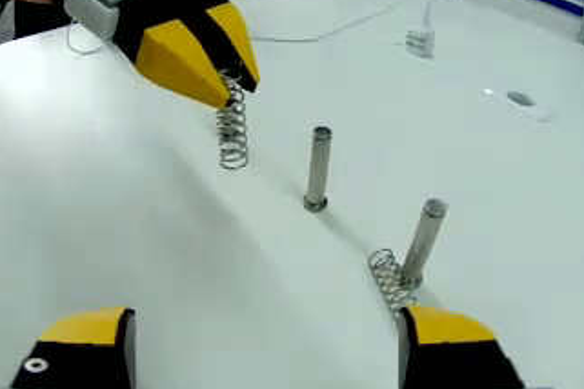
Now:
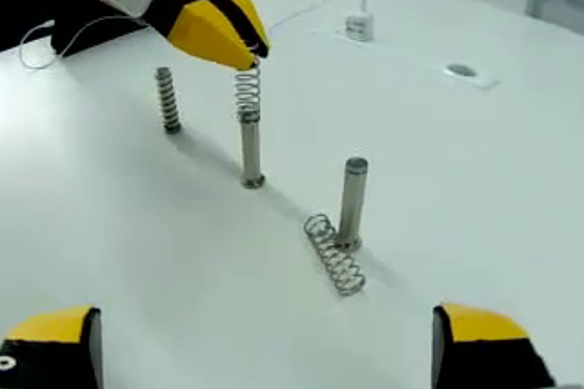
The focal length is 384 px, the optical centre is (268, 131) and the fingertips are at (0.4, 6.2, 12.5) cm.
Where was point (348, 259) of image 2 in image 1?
[409, 295]
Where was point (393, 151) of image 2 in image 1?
[456, 183]
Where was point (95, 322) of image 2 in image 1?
[130, 324]
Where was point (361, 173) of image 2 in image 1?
[438, 216]
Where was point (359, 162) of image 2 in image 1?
[438, 205]
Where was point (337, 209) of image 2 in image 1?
[404, 247]
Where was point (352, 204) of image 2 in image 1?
[422, 245]
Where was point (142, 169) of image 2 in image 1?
[191, 176]
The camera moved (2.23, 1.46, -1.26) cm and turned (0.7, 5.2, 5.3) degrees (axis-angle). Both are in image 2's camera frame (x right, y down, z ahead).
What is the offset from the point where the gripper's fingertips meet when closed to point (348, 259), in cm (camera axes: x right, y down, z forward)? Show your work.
Match in image 1: (409, 295)
Lens distortion: too large to triangulate
Depth ≈ 19.3 cm
Right of the camera ≈ 4.3 cm
Down from the camera ≈ 6.8 cm
From the fingertips = (right, down, depth) - fingertips = (4.3, 6.8, 19.3) - (0.4, 6.2, 12.5) = (3.9, 0.6, 6.8) cm
If I closed now, would that point be between the fingertips? no
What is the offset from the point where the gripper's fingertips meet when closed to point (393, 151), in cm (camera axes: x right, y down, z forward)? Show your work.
Match in image 1: (456, 183)
Lens distortion: too large to triangulate
Depth ≈ 29.3 cm
Right of the camera ≈ 10.0 cm
Down from the camera ≈ 1.6 cm
From the fingertips = (right, down, depth) - fingertips = (10.0, 1.6, 29.3) - (0.4, 6.2, 12.5) = (9.6, -4.6, 16.8) cm
If I closed now, would that point be between the fingertips? no
